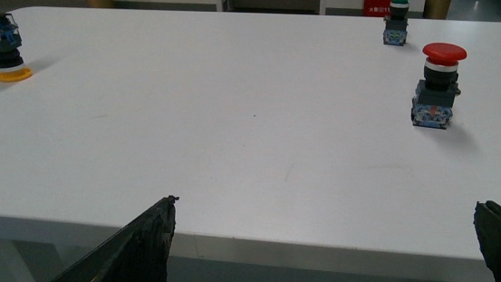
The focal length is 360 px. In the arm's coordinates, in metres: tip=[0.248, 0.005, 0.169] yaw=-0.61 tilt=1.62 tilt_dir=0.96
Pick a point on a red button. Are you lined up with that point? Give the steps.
Red button: pixel (437, 86)
Where the gripper would land if lowered straight down: below the picture
Error right in the picture ≈ 0.122 m
Error up in the picture ≈ 0.229 m
Picture right, in the arm's axes = (cos(yaw), sin(yaw)) = (cos(-0.61), sin(-0.61)) = (0.820, -0.573)
Picture up, in the arm's axes = (-sin(yaw), cos(yaw)) = (0.573, 0.820)
Move = error right × picture right + error up × picture up = 0.122 × (0.820, -0.573) + 0.229 × (0.573, 0.820) = (0.231, 0.118) m
New position = tip + move = (0.248, 0.005) + (0.231, 0.118) = (0.479, 0.123) m
Distance to move = √(0.231² + 0.118²) = 0.259 m
Lined up (within 0.02 m)? 0.259 ≥ 0.02, so no
